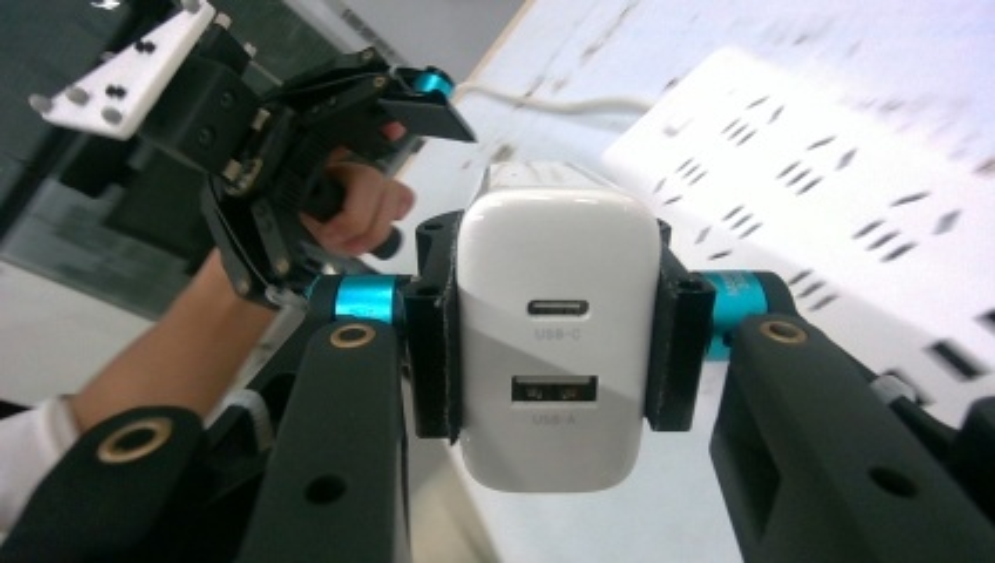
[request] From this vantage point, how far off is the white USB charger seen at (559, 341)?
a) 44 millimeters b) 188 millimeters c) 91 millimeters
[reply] c) 91 millimeters
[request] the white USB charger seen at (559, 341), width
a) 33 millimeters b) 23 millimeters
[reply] a) 33 millimeters
